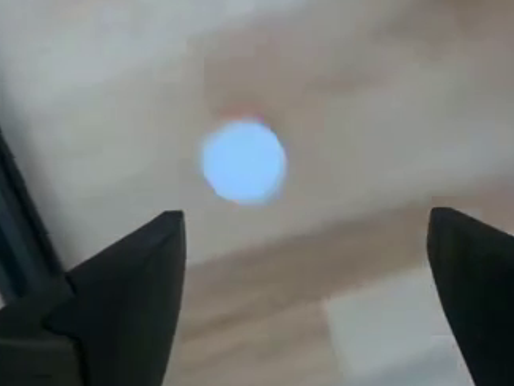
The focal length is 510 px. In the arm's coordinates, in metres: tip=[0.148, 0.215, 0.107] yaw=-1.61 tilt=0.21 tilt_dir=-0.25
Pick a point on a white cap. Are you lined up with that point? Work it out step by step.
White cap: pixel (242, 147)
Spot straight below the gripper: (285, 179)
Gap right in the picture ≈ -0.013 m
Gap up in the picture ≈ 0.009 m
Picture right, in the arm's axes = (cos(yaw), sin(yaw)) = (cos(-1.61), sin(-1.61)) = (-0.039, -0.999)
Picture up, in the arm's axes = (-sin(yaw), cos(yaw)) = (0.999, -0.039)
Move = gap right × picture right + gap up × picture up = -0.013 × (-0.039, -0.999) + 0.009 × (0.999, -0.039) = (0.009, 0.013) m
Goal = tip + move = (0.148, 0.215) + (0.009, 0.013) = (0.157, 0.228) m
Length of the move = √(0.009² + 0.013²) = 0.016 m
Lined up (within 0.02 m)? 0.016 < 0.02, so yes
